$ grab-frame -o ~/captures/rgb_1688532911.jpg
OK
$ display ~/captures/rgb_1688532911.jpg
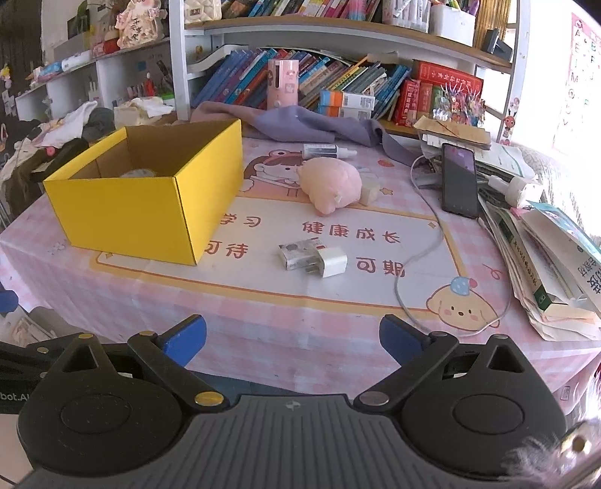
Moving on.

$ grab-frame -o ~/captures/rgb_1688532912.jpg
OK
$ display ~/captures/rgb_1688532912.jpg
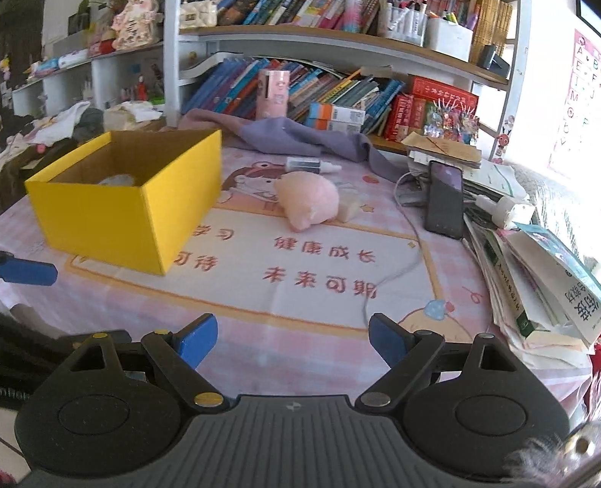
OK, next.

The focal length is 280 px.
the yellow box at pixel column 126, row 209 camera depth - 25.0 centimetres
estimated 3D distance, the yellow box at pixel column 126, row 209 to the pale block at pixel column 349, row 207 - 31.8 centimetres
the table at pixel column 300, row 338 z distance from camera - 26.4 centimetres
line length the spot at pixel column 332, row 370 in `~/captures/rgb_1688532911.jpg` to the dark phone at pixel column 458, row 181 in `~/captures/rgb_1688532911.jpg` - 40.3 centimetres
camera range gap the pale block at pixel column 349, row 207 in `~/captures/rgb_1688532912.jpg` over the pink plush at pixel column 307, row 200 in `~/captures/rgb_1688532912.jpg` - 7.0 centimetres
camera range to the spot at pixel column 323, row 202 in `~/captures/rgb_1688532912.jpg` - 37.4 centimetres
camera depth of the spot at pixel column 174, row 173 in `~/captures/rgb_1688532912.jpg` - 29.3 centimetres
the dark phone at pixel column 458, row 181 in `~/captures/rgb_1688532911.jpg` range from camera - 44.5 centimetres
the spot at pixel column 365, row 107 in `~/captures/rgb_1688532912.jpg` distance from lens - 70.8 centimetres
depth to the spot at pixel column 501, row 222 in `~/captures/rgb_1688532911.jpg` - 39.0 centimetres
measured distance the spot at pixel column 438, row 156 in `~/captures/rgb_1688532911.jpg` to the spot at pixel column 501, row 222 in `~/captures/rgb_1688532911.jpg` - 19.7 centimetres
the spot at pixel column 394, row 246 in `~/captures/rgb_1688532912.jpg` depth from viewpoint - 40.4 centimetres
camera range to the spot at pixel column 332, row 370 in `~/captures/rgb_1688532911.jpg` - 30.0 centimetres
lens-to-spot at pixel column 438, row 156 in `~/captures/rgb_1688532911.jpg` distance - 50.6 centimetres
